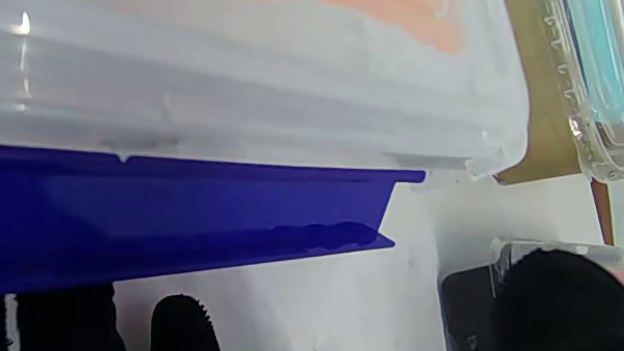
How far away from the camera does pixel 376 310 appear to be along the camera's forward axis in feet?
0.759

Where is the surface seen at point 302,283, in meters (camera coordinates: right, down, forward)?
(-0.004, 0.039, 0.204)

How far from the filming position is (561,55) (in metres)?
0.310

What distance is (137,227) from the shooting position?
11.3cm

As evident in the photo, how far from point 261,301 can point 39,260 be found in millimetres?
101

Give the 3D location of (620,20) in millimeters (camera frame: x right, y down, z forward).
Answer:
(195, -98, 388)

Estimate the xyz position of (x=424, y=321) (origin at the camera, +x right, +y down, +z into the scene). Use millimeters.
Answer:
(49, 65, 254)

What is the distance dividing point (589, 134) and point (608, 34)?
0.090 m

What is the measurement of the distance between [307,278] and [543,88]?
18.4 centimetres

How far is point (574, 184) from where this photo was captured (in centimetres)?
43.1

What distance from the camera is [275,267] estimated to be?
196 millimetres

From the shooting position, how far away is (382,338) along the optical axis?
0.755ft

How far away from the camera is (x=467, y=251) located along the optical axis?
296 millimetres

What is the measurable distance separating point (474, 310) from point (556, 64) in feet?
0.462

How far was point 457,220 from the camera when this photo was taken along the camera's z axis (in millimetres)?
298

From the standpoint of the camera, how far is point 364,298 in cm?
22.7
